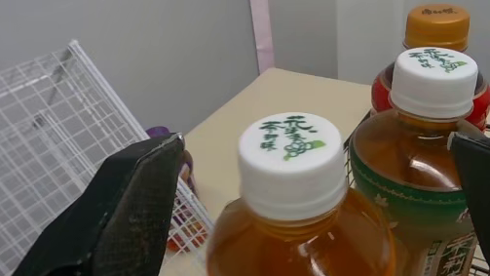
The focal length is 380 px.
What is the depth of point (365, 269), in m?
0.11
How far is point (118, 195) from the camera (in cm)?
6.4
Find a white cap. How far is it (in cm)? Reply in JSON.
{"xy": [290, 155], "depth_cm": 9.2}
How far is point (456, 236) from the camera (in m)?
0.14
